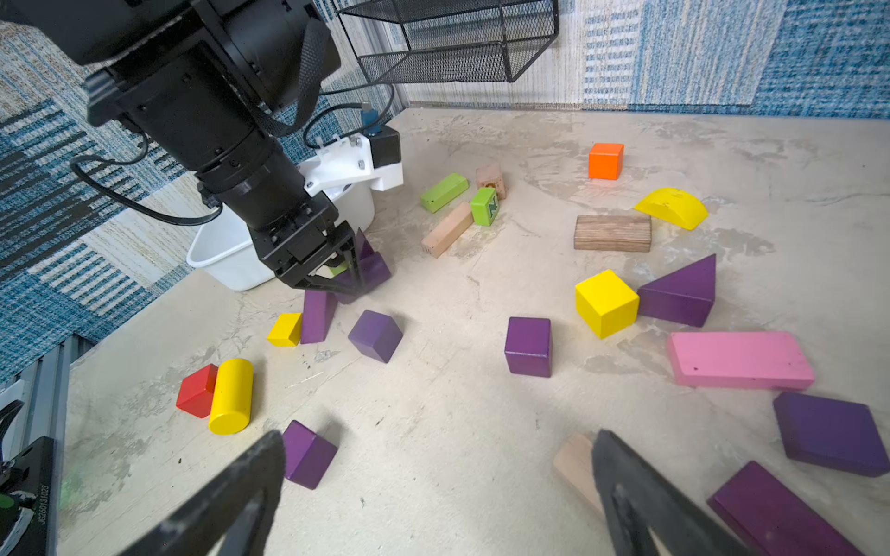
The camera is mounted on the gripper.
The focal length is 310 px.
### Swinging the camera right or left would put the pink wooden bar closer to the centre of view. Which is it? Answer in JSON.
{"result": "right"}

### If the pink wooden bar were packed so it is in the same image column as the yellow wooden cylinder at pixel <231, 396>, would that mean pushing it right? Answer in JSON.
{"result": "no"}

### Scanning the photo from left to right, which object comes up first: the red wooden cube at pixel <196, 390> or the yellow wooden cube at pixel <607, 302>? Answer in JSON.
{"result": "the red wooden cube"}

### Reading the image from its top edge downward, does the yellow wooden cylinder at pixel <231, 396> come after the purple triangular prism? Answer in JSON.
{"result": "yes"}

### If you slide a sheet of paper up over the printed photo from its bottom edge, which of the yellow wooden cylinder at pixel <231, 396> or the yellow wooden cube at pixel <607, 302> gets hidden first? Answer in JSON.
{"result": "the yellow wooden cylinder"}

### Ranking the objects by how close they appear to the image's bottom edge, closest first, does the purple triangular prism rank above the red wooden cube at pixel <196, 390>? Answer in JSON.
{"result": "no"}

